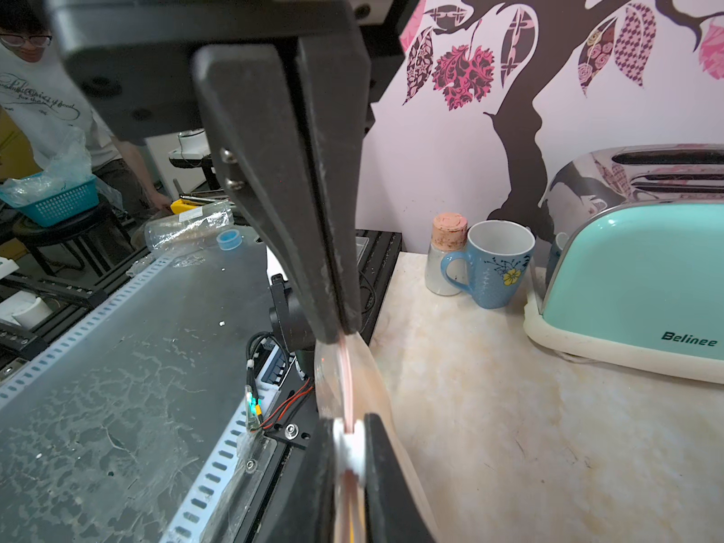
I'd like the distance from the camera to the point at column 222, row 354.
43.7 centimeters.

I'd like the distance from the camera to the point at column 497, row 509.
28.7 centimeters.

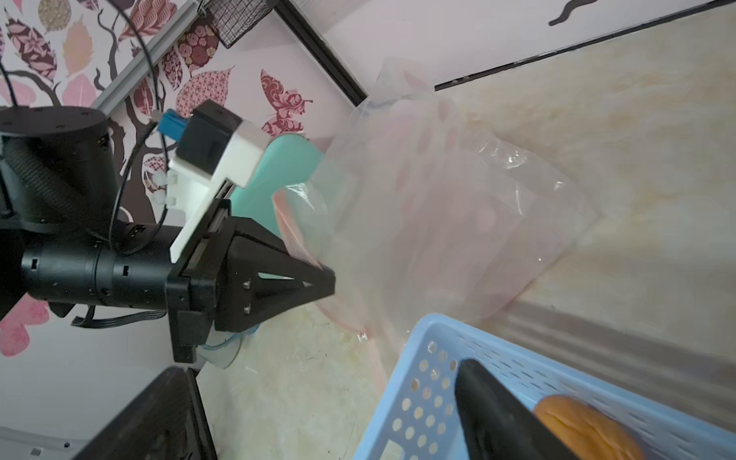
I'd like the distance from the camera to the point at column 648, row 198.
31.6 centimeters.

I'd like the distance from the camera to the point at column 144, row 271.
19.7 centimeters.

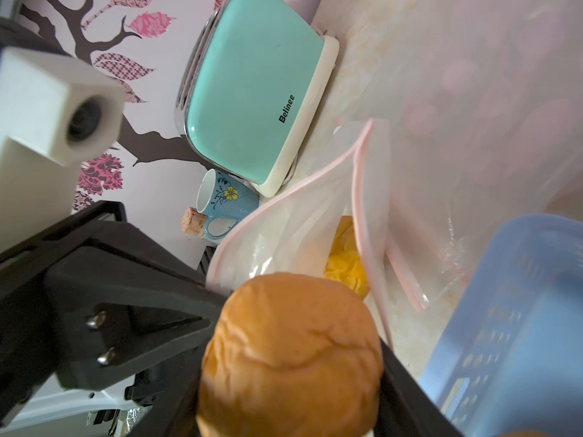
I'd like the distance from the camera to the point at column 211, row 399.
6.5 centimeters.

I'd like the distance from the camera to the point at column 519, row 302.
15.1 centimeters.

